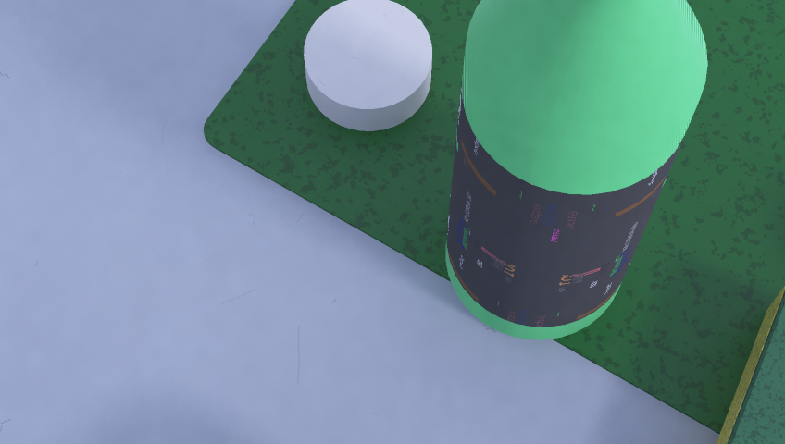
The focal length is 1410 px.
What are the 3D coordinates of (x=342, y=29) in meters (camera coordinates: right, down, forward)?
(-0.020, -0.077, 0.563)

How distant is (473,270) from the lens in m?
0.500

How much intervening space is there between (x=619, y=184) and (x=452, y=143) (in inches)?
6.46

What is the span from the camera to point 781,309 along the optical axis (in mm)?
497

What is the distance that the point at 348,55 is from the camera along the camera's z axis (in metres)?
0.559

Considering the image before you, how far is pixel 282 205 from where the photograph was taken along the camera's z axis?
0.555 meters

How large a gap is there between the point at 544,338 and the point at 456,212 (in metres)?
0.075

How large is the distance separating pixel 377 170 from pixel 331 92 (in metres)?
0.036

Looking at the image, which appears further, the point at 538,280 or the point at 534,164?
the point at 538,280

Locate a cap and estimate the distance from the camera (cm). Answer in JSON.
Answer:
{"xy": [367, 64], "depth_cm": 55.7}

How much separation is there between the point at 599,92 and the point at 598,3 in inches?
1.11

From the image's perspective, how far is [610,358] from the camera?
1.737 feet

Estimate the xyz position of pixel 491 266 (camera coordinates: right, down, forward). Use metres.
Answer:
(0.034, 0.015, 0.483)

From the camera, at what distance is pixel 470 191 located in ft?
1.481

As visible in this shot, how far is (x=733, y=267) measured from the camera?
0.544 metres

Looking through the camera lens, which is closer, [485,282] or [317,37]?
[485,282]

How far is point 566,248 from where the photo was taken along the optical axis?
44.8 centimetres
